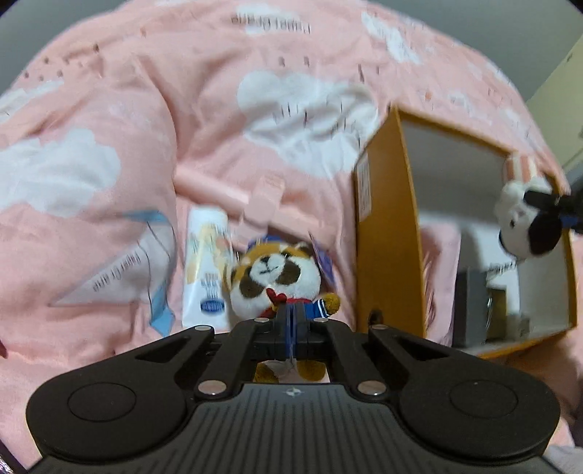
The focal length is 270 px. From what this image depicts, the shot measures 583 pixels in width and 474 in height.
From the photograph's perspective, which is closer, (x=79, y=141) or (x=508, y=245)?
(x=79, y=141)

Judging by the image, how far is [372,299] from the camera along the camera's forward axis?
9.26 inches

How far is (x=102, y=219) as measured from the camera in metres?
0.149

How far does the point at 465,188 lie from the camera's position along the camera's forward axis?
329 millimetres

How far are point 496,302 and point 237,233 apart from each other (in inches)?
11.27

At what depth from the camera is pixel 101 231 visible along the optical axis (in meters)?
0.147

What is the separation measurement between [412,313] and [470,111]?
0.636 meters

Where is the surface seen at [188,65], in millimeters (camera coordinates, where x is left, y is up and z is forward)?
(115, 195, 235)

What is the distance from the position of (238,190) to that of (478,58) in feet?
4.536

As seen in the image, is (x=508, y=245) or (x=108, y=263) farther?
(x=508, y=245)

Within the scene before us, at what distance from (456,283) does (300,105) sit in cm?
27.2

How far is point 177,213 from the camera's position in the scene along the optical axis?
24.9cm

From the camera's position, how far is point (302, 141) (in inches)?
12.16

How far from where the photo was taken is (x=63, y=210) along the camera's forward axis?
126mm

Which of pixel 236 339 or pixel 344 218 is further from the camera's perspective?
pixel 344 218

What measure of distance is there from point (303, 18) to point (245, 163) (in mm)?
444

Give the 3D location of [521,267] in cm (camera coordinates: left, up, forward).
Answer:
(-35.3, -3.6, 30.8)

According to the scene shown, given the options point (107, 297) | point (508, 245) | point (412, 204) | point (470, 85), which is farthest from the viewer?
point (470, 85)

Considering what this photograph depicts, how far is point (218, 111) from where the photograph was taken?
0.893 feet

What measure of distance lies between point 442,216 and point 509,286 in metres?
0.157

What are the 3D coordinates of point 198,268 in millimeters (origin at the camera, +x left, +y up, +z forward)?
(83, -22, 227)

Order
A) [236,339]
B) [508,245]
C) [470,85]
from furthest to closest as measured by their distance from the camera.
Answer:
1. [470,85]
2. [508,245]
3. [236,339]

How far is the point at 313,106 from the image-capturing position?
12.09 inches
